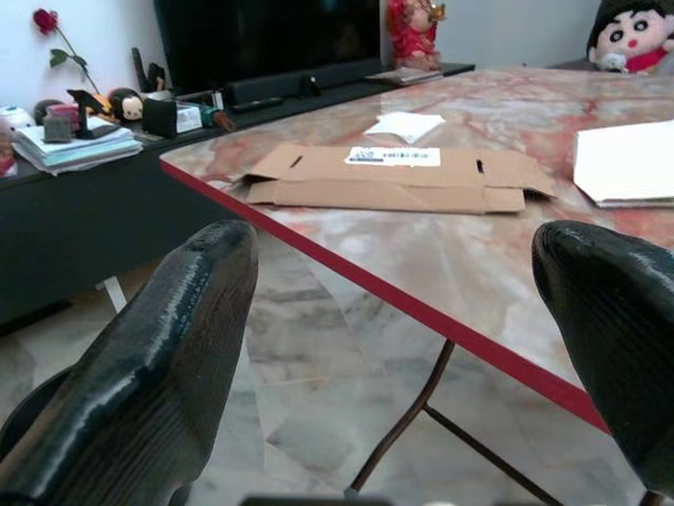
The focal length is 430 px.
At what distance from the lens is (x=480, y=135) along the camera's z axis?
1.821 feet

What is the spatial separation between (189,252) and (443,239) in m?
0.281

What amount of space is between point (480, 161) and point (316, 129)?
0.279 meters

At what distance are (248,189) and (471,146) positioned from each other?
0.276 metres

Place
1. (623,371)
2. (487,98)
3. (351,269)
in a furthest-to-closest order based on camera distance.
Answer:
(487,98), (351,269), (623,371)

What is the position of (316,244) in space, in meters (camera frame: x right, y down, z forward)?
(-0.013, -0.001, 0.342)

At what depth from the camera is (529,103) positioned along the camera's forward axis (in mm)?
696

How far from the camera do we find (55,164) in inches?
38.83

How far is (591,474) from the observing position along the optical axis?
853mm

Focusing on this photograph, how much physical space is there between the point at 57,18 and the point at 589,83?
1.428 m

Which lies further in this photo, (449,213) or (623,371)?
(449,213)

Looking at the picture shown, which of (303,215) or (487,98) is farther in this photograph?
(487,98)

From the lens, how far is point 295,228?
367mm

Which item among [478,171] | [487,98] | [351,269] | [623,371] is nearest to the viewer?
[623,371]

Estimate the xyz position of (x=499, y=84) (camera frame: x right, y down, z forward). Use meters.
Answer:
(0.330, -0.316, 0.841)

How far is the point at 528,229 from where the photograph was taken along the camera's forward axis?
0.337m

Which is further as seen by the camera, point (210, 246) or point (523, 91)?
point (523, 91)

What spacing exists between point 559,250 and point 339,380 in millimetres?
1098

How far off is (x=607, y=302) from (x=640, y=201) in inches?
14.07

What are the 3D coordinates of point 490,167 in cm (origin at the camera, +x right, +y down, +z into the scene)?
(15.7, -7.7, 42.4)

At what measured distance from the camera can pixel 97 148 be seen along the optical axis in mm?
1039

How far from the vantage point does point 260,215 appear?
40.3 cm

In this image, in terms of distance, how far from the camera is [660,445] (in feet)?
0.212
